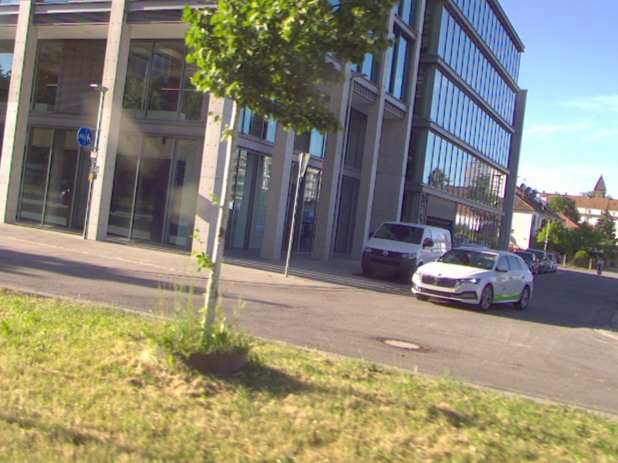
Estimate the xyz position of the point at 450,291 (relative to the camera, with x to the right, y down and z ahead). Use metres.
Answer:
(3.26, 1.33, 15.16)

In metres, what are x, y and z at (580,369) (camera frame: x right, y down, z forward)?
(3.62, 1.78, 8.94)

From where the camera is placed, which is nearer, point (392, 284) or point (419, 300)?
point (419, 300)

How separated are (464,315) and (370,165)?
15.2m

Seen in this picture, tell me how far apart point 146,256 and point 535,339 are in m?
10.1

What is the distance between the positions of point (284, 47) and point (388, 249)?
52.8ft

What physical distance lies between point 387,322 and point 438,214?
2911 cm

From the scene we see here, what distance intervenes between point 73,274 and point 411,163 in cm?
3078

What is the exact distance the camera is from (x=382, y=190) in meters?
32.4

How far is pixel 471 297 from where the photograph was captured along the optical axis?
1515 cm

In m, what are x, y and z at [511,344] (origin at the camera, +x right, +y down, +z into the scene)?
(3.21, 1.73, 10.55)

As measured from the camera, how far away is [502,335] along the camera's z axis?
11569mm

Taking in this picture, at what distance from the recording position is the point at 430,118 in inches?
1414

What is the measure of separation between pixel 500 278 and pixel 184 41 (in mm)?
12566

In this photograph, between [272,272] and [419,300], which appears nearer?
[419,300]

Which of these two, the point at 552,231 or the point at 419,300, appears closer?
the point at 419,300

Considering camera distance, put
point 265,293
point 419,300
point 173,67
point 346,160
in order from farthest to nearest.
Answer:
point 346,160 → point 173,67 → point 419,300 → point 265,293

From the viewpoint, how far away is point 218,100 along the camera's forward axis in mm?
5119

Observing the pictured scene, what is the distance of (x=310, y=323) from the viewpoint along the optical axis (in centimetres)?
955

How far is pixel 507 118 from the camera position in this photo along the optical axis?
177ft

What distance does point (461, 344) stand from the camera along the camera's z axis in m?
9.68

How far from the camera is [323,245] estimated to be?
2520 cm

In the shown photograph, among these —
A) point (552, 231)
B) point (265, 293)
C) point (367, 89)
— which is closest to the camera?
point (265, 293)
